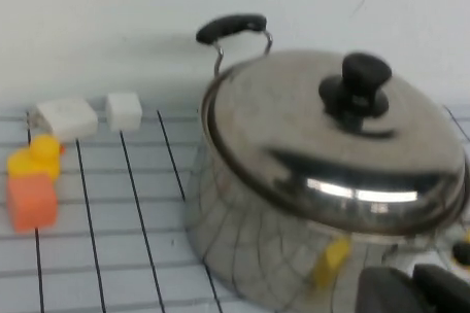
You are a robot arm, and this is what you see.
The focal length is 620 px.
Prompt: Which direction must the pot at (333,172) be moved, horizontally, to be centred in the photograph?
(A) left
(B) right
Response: (A)

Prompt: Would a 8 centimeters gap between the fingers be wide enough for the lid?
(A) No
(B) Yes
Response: (A)

